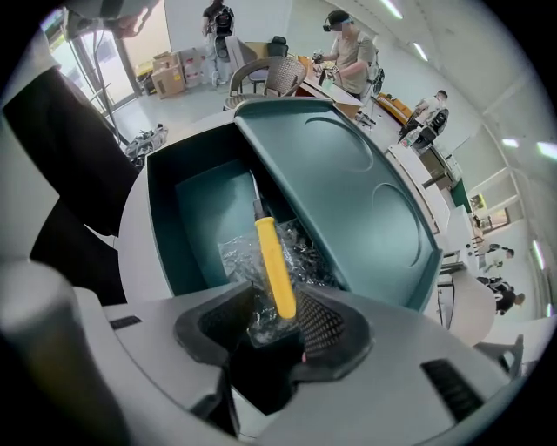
Measured point to point, pixel [224, 208] and the dark teal rectangular box at pixel [187, 210] are 0.04 m apart.
Measured point to point, pixel [369, 122] and pixel [350, 251] are 3.80 m apart.
Measured point to point, pixel [233, 235] and pixel [336, 135] are 0.15 m apart.
Measured point to point, pixel [225, 148] and pixel [168, 229] are 0.11 m apart.
Checking the dark teal rectangular box at pixel [187, 210] against pixel [369, 122], the farther from the camera turns out to be pixel [369, 122].
